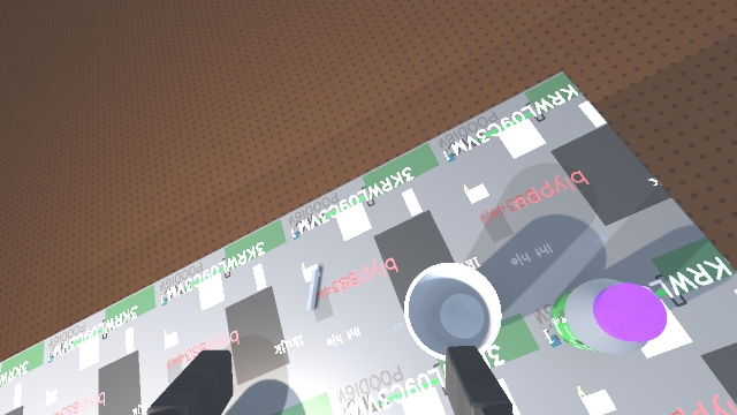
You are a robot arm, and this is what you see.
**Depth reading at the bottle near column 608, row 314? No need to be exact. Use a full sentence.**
The scene depth at the bottle near column 608, row 314 is 19 centimeters.

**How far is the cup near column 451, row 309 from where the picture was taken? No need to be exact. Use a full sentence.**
In this image, the depth of the cup near column 451, row 309 is roughly 33 centimeters.

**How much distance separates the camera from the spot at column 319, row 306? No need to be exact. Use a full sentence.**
In this image, the depth of the spot at column 319, row 306 is roughly 38 centimeters.

